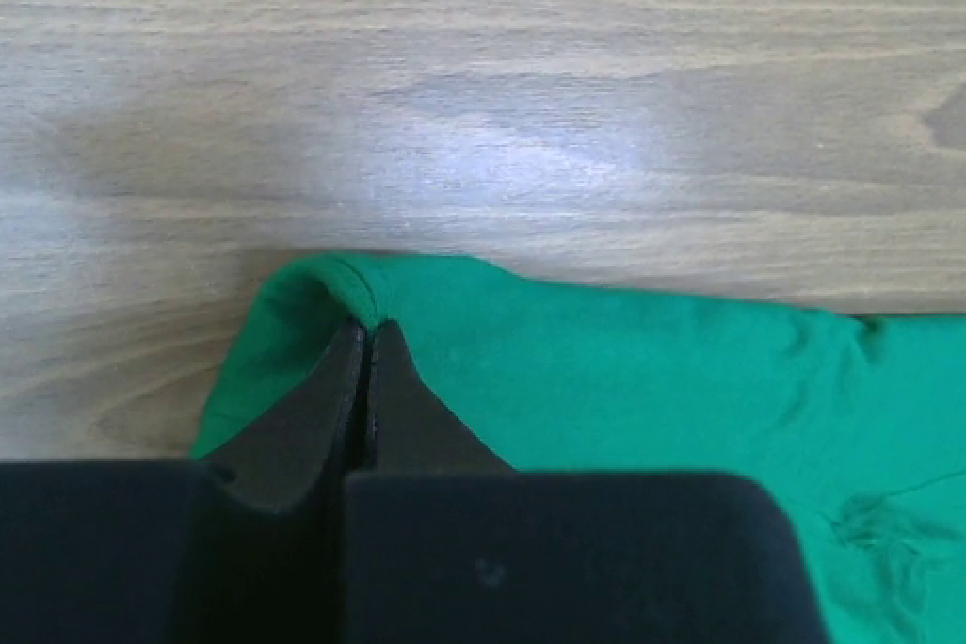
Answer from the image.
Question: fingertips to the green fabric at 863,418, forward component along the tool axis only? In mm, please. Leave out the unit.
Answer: 29

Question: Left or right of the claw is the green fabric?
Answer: right

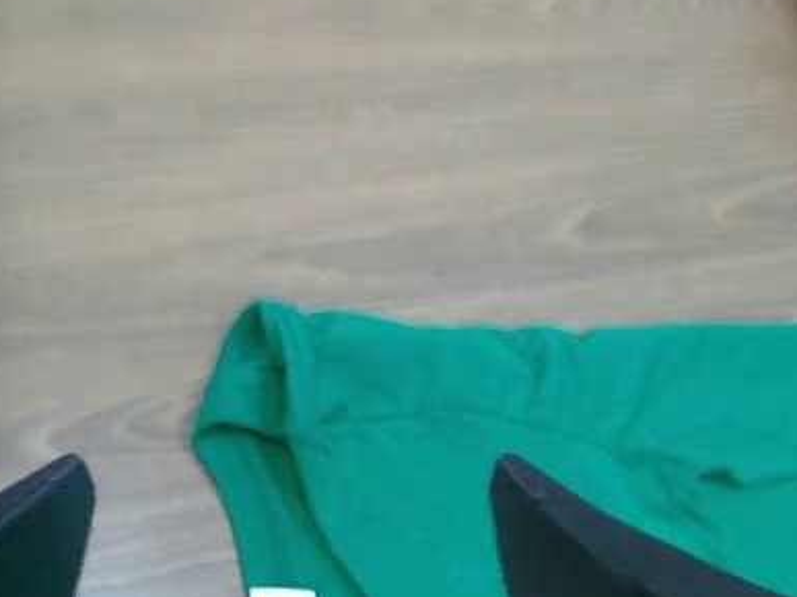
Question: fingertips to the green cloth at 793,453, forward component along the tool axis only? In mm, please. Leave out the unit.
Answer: 155

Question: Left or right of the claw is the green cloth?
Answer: right

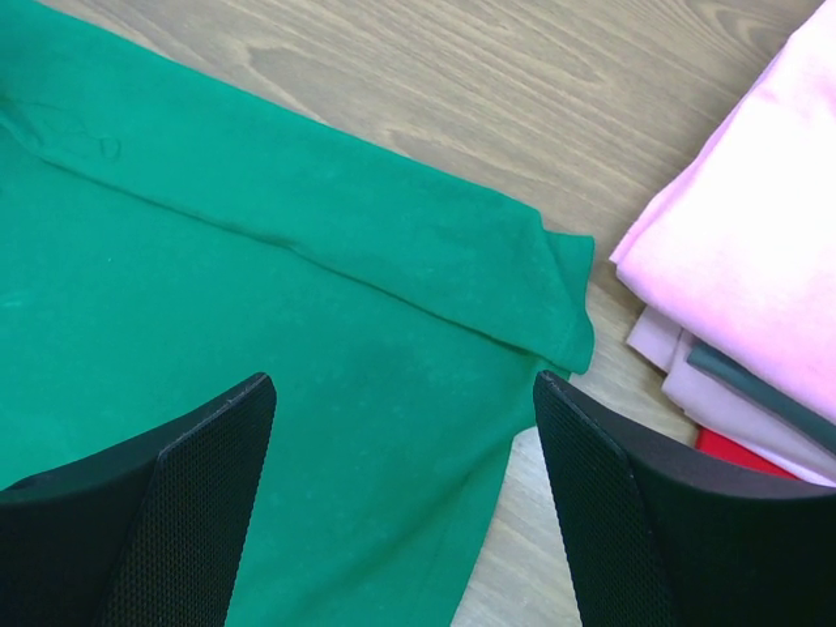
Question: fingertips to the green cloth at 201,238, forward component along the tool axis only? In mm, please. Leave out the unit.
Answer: 142

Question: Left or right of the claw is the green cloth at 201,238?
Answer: left

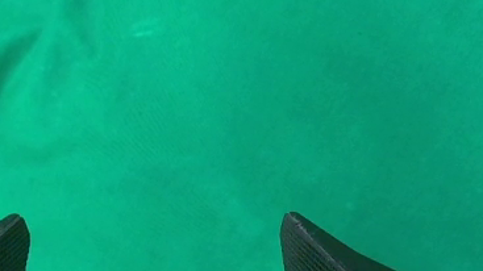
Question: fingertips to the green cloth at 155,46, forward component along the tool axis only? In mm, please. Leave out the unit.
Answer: 133

